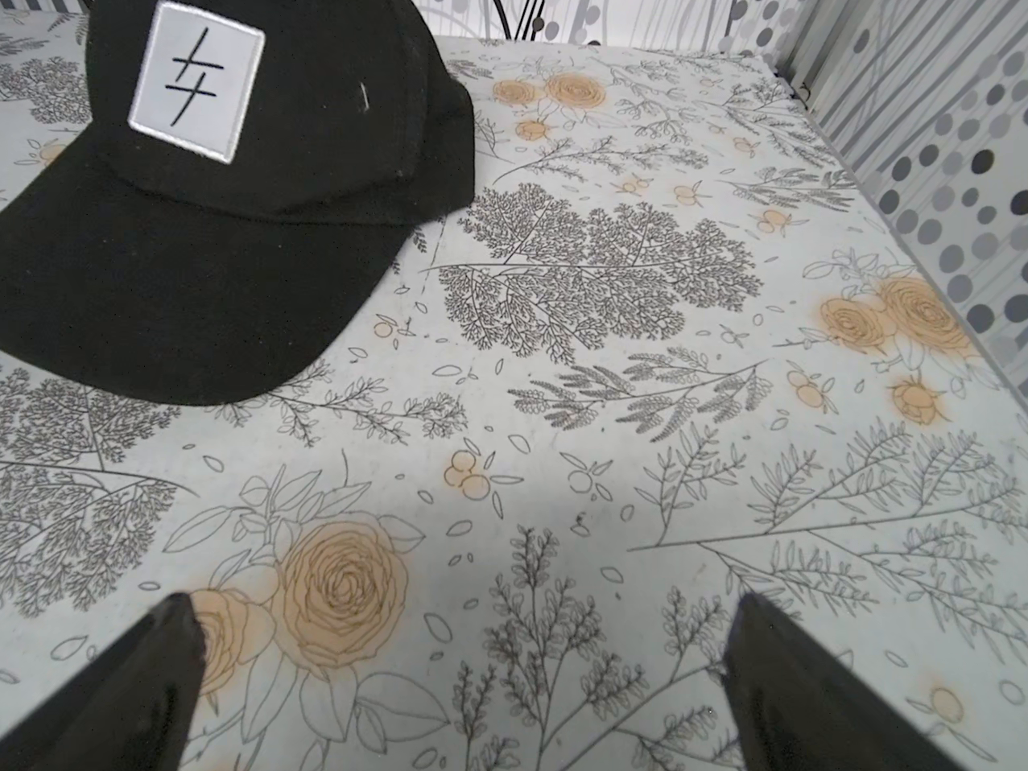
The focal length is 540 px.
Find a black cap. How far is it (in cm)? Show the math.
Position in the image: (179, 265)
Opposite edges: (89, 94), (392, 259)
Span in the image = √((392 - 89)² + (259 - 94)²) = 345 px
True span ≈ 14.5 cm
Depth = focal length × true span / span in the image = 540 × 14.5 / 345 = 22.7 cm
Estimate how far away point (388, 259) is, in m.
0.245
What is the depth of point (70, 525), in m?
0.171
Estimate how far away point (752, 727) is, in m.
0.087
